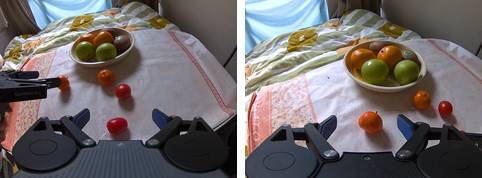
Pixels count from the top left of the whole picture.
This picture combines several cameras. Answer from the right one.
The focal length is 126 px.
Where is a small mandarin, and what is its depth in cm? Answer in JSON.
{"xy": [370, 121], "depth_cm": 18.6}
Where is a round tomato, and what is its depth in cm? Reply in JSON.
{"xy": [445, 108], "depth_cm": 20.5}
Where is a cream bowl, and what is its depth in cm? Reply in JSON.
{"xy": [423, 70], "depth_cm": 26.5}
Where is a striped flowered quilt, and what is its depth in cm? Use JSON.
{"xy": [293, 50], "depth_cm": 74.5}
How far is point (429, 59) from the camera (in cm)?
35.5
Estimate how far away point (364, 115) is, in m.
0.19
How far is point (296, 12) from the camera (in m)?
1.05
